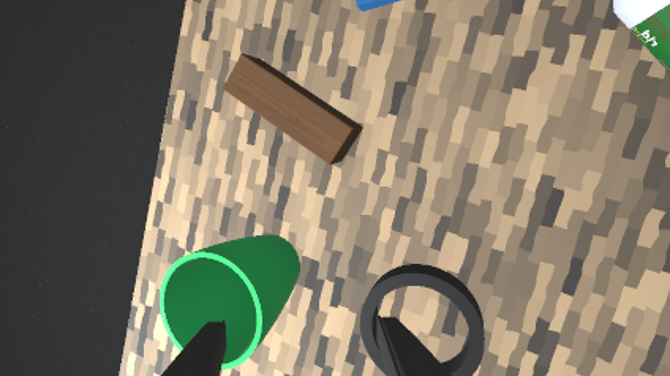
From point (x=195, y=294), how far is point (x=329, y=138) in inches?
roughly 6.7 in

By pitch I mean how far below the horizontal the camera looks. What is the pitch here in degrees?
roughly 72 degrees

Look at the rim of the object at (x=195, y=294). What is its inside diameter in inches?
roughly 3.1 in

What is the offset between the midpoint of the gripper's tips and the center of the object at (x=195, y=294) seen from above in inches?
roughly 4.8 in

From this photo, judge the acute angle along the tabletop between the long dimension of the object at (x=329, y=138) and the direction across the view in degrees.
roughly 33 degrees

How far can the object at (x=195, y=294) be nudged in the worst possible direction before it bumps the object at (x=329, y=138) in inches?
roughly 3.4 in

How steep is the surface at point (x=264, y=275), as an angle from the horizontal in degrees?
roughly 85 degrees

